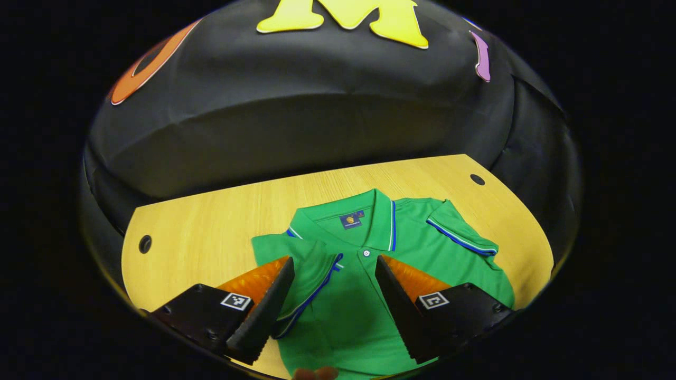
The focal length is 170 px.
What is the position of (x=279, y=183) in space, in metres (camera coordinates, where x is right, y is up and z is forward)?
(-0.110, 0.022, 0.307)

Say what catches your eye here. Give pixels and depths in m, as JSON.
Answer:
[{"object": "collar", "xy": [369, 216], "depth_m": 0.253}]

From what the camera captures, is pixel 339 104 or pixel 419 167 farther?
pixel 419 167

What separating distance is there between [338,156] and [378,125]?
0.358ft

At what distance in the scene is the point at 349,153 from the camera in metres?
0.339

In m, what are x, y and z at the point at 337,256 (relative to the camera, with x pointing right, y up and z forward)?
(0.000, -0.086, 0.191)

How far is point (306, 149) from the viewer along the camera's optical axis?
300 mm

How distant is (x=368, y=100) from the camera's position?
25.5 centimetres

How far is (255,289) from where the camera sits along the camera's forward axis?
0.080 metres

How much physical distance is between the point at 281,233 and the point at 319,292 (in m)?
0.106

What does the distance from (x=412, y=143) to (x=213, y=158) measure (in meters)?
0.436

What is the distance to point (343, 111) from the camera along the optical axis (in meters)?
0.262

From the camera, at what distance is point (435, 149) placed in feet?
1.297

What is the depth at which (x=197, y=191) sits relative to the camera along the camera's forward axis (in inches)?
10.74

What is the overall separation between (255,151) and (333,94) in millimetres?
174

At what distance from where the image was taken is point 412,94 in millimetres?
263

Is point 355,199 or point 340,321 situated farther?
point 355,199

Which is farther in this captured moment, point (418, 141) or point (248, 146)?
point (418, 141)
